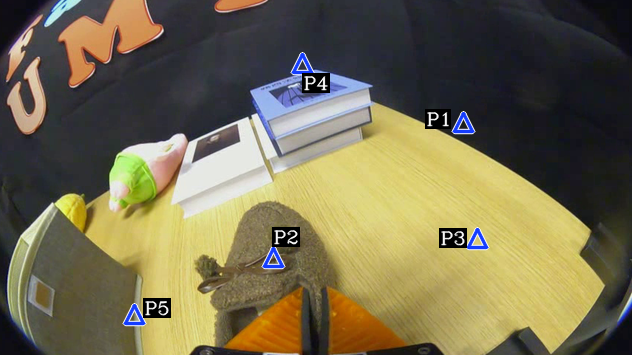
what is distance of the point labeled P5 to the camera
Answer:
0.186 m
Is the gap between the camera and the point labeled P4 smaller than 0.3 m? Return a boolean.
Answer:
false
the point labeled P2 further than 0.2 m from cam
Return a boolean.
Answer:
false
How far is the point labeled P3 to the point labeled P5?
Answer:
0.410 m
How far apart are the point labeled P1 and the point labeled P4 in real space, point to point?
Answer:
0.581 m
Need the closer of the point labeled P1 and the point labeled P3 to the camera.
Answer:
the point labeled P3
